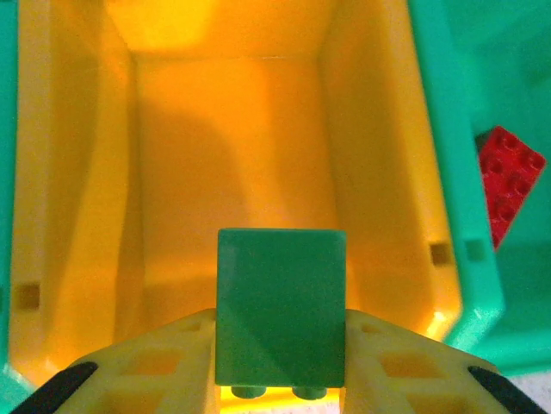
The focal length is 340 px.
1. Is the green lego near 281,302's width bigger than 0.02 meters? Answer in JSON.
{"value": true}
2. For the green lego near 281,302 and the yellow-orange container near 233,139, which is farther from the camera? Answer in JSON.
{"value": "yellow-orange container"}
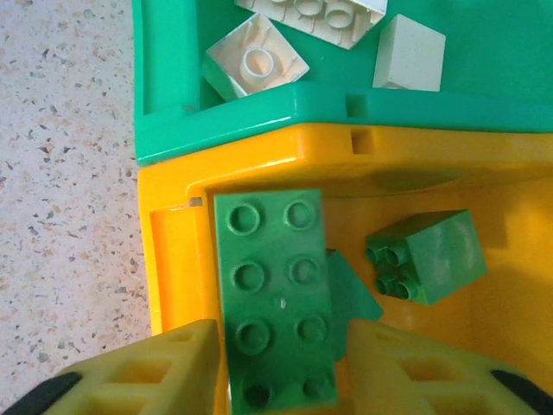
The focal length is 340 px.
3. Is the small green lego near 423,254's width bigger than 0.03 meters? Answer in JSON.
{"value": true}
4. For the small green lego near 423,254 and the long green lego near 272,277, which is farther from the camera? Answer in JSON.
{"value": "small green lego"}
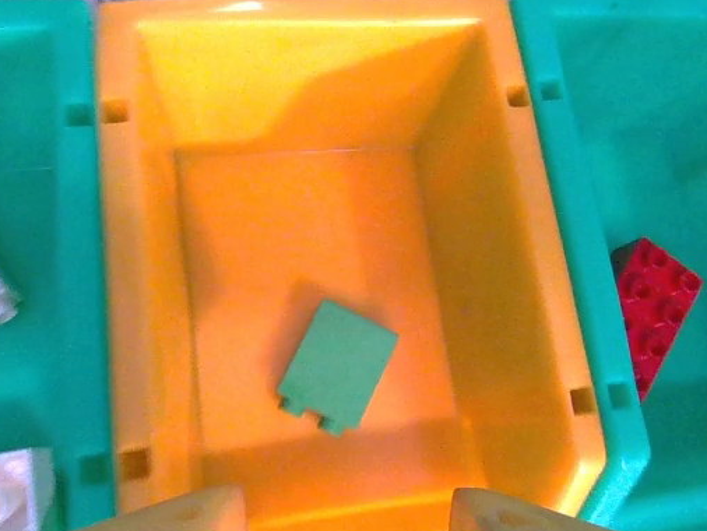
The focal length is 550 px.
5. For the green lego near 337,366 and the yellow-orange container near 125,275, which is farther from the camera? Answer in JSON.
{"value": "green lego"}
